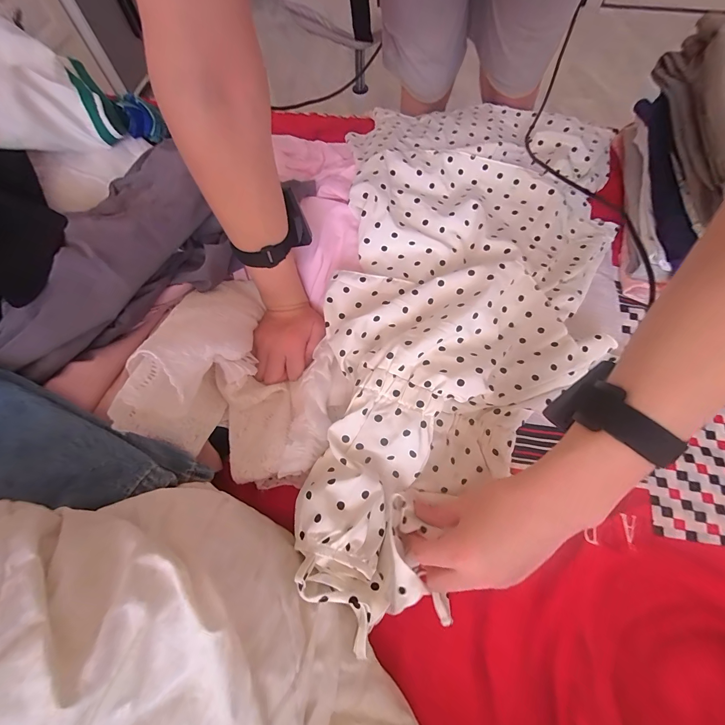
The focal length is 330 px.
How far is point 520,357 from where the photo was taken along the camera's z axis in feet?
1.275

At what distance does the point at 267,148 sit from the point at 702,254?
33.9 centimetres

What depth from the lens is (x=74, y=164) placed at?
442 millimetres

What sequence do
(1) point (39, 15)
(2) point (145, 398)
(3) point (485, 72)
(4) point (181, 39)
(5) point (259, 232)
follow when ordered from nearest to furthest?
1. (4) point (181, 39)
2. (2) point (145, 398)
3. (5) point (259, 232)
4. (3) point (485, 72)
5. (1) point (39, 15)

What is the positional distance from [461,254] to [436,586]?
37.3cm

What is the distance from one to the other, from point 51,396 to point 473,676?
47.5 centimetres

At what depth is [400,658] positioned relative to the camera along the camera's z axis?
310mm

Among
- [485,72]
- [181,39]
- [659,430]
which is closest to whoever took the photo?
[181,39]

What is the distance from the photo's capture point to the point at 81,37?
106.8cm

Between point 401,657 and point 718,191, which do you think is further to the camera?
point 718,191

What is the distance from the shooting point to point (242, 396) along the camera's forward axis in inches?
14.52

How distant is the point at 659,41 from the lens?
1381 millimetres

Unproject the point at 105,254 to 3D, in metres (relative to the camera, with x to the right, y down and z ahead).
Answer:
(-0.265, -0.111, 0.338)

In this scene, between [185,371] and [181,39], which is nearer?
[181,39]

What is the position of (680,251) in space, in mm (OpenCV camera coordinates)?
(402, -140, 415)

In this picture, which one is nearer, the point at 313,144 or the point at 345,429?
the point at 345,429

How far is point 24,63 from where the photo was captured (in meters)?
0.403

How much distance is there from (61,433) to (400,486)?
0.322m

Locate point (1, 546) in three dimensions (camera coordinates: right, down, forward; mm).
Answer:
(-197, 100, 179)

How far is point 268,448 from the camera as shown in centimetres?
35.1

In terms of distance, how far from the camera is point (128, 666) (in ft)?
0.574

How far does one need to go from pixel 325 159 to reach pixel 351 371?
36.6 cm

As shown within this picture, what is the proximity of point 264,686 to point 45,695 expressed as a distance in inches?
4.66
